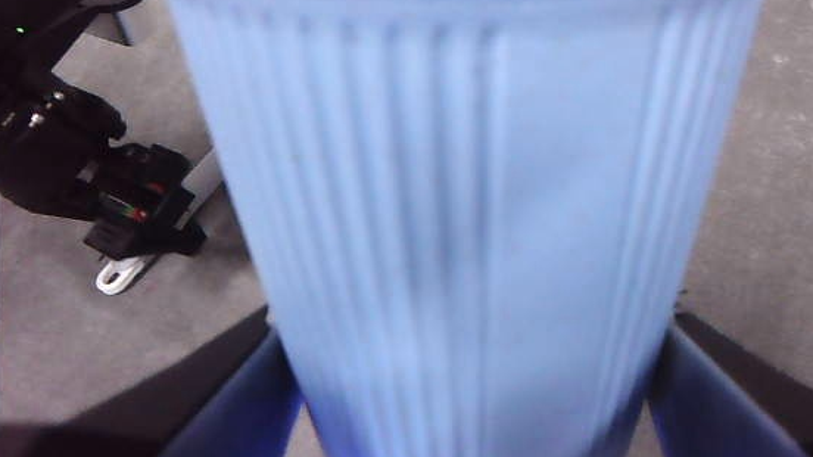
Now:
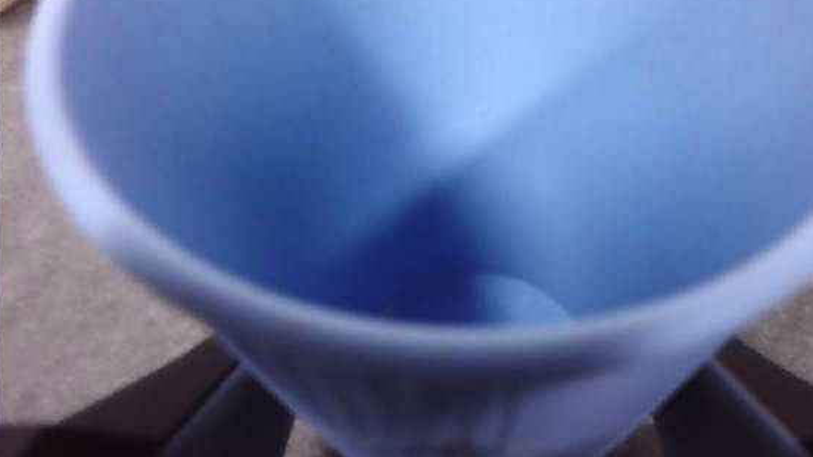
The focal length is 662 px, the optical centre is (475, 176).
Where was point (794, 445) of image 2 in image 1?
on the gripper
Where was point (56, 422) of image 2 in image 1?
on the gripper
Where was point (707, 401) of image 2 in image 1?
on the gripper
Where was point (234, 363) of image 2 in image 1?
on the gripper
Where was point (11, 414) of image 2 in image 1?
on the gripper
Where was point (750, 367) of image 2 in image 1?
on the gripper
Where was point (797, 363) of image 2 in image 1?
on the gripper
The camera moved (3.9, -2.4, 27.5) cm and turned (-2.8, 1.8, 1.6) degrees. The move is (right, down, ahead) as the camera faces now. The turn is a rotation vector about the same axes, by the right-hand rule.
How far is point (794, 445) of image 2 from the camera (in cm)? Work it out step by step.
Match in image 1: it moves with the camera, so can't triangulate
Depth by eye ≈ 9.5 cm
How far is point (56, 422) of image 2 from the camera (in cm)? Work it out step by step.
Match in image 1: it moves with the camera, so can't triangulate
Depth by eye ≈ 8.0 cm
